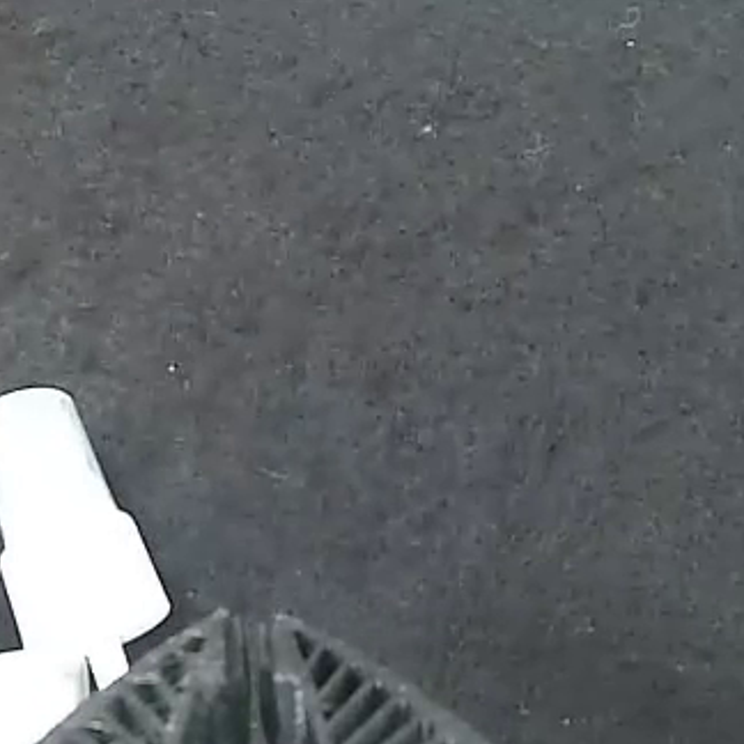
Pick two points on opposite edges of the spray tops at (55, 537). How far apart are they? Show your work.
True span: about 2.0 cm
Edge pixels: (1, 556), (127, 514)
Span in pixels = sqrt((127 - 1)^2 + (556 - 514)^2) = 133 px
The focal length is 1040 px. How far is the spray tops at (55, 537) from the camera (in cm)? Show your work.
Distance from the camera = focal length * true span / span in pixels = 1040 * 2.0 / 133 = 15.6 cm
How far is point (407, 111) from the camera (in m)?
0.199
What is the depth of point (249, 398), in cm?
18.0
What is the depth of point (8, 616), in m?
0.167
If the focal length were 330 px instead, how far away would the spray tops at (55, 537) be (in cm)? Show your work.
Distance from the camera = focal length * true span / span in pixels = 330 * 2.0 / 133 = 5.0 cm
